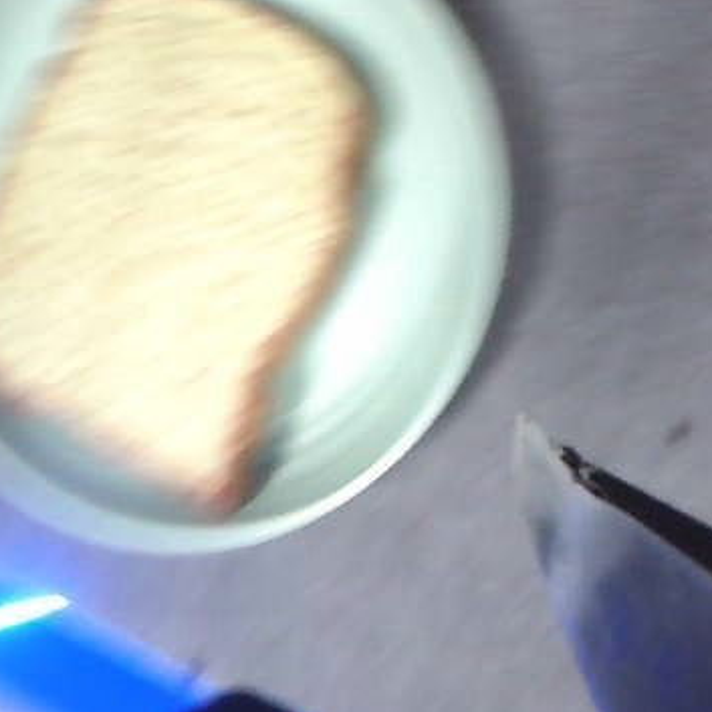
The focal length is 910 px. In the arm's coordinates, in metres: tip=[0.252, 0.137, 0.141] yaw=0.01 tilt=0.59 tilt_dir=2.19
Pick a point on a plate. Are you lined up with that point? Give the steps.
Plate: pixel (450, 105)
Going straight down, the gripper lands at: (374, 425)
Error right in the picture ≈ 0.021 m
Error up in the picture ≈ 0.085 m
Picture right, in the arm's axes = (cos(yaw), sin(yaw)) = (cos(0.01), sin(0.01)) = (1.000, 0.010)
Picture up, in the arm's axes = (-sin(yaw), cos(yaw)) = (-0.010, 1.000)
Move = error right × picture right + error up × picture up = 0.021 × (1.000, 0.010) + 0.085 × (-0.010, 1.000) = (0.020, 0.085) m
Target = tip + move = (0.252, 0.137) + (0.020, 0.085) = (0.272, 0.222) m
Length of the move = √(0.020² + 0.085²) = 0.087 m
Lined up (within 0.02 m)? 0.087 ≥ 0.02, so no
